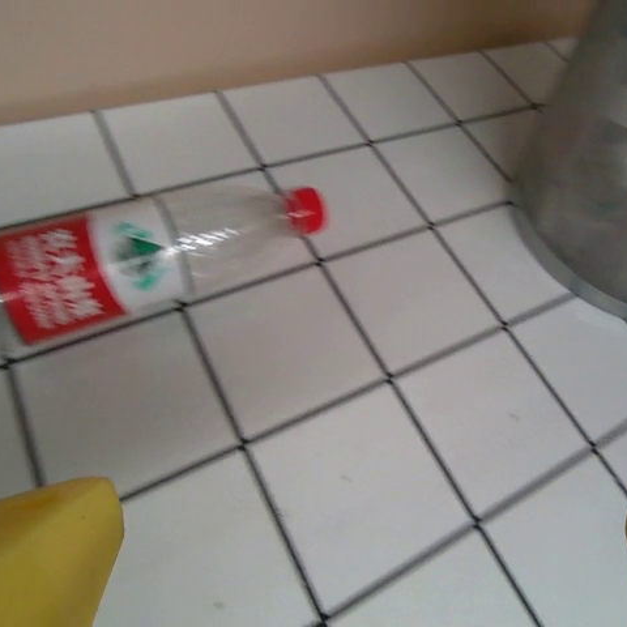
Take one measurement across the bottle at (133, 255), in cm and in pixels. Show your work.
Actual span ≈ 6.1 cm
Opposite edges: (120, 203), (147, 309)
Apparent span = √((147 - 120)² + (309 - 203)²) = 109 px
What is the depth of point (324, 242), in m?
0.382
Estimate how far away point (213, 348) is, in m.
0.321
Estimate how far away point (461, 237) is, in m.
0.413
